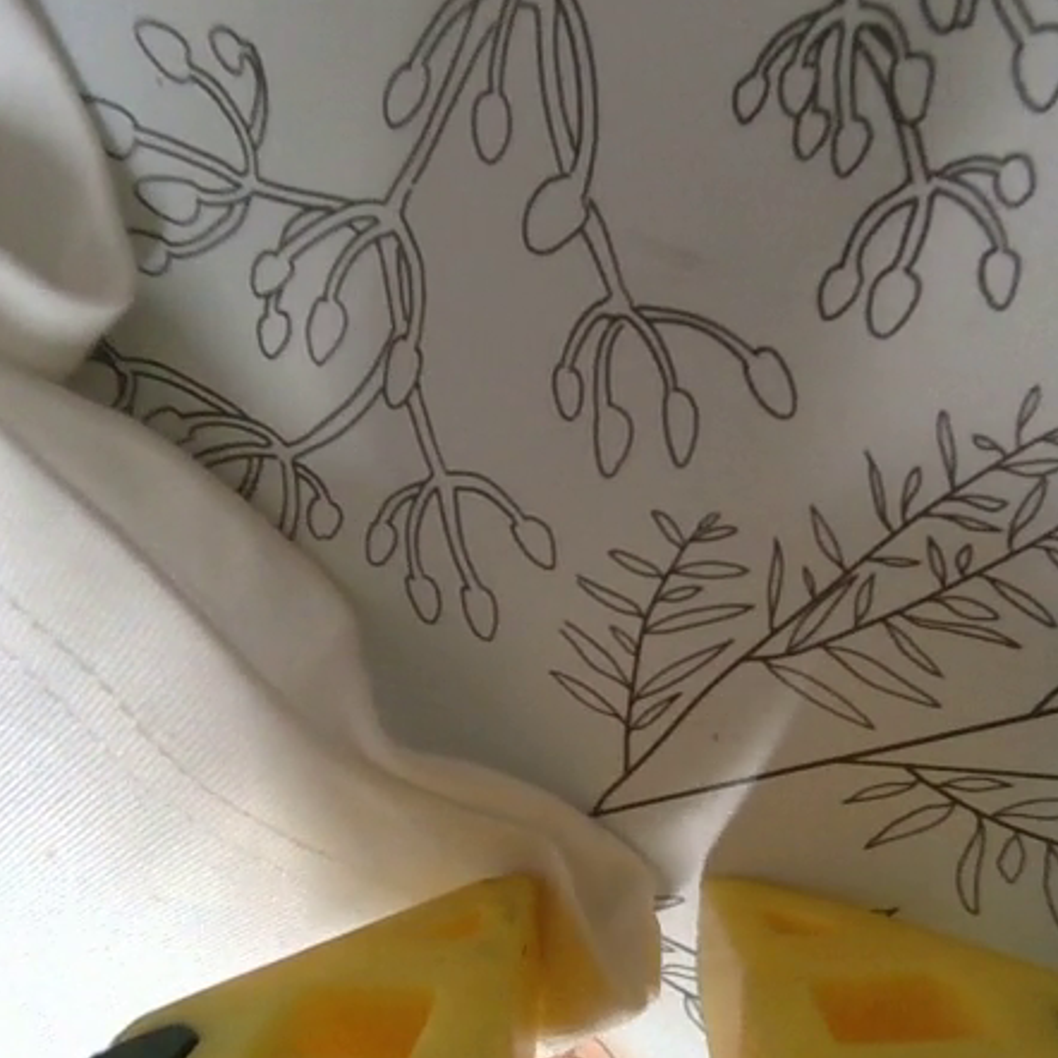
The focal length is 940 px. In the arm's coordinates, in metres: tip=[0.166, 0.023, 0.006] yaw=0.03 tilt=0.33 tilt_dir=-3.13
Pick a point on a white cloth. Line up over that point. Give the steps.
White cloth: pixel (128, 786)
Where the gripper would land: (622, 915)
Error right in the image: about -0.047 m
Error up in the image: about 0.014 m
Image right, in the arm's axes = (cos(yaw), sin(yaw)) = (cos(0.03), sin(0.03)) = (1.000, 0.030)
Image up, in the arm's axes = (-sin(yaw), cos(yaw)) = (-0.030, 1.000)
Move = error right * image right + error up * image up = -0.047 * (1.000, 0.030) + 0.014 * (-0.030, 1.000) = (-0.047, 0.013) m
Goal = tip + move = (0.166, 0.023) + (-0.047, 0.013) = (0.119, 0.036) m
Distance to move = sqrt((-0.047)^2 + 0.013^2) = 0.049 m
Lined up to begin with (within 0.02 m)? 0.049 >= 0.02, so no
